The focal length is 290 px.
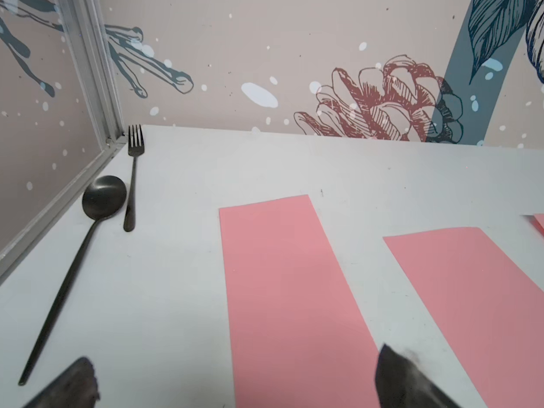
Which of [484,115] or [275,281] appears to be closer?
[275,281]

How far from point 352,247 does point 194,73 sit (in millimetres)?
359

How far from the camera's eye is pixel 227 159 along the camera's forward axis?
42.1cm

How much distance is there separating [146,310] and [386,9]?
47.0cm

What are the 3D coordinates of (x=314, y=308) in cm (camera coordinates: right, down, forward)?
(3.3, 8.0, 24.7)

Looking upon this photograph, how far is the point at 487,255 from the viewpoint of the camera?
312 mm

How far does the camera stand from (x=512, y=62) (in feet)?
1.536

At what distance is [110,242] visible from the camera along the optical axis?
28.4 centimetres

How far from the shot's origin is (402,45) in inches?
17.88

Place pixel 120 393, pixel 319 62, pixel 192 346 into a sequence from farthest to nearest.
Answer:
pixel 319 62
pixel 192 346
pixel 120 393

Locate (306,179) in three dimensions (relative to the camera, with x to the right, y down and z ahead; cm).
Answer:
(4.2, -3.1, 39.5)

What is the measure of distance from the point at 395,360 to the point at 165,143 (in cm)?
42.9

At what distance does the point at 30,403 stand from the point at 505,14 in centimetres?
59.9

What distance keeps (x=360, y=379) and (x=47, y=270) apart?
279 millimetres

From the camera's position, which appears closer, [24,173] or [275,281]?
[275,281]

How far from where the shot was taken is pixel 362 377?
210mm

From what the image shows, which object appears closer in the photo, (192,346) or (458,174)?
(192,346)

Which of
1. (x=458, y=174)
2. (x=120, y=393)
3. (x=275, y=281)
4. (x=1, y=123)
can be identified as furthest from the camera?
(x=458, y=174)

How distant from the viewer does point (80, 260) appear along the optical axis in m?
0.260

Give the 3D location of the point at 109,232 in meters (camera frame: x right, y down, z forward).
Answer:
(-0.174, 0.029, 0.293)

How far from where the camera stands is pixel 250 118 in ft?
1.668

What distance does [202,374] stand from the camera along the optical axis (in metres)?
0.201

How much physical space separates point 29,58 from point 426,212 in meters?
0.518
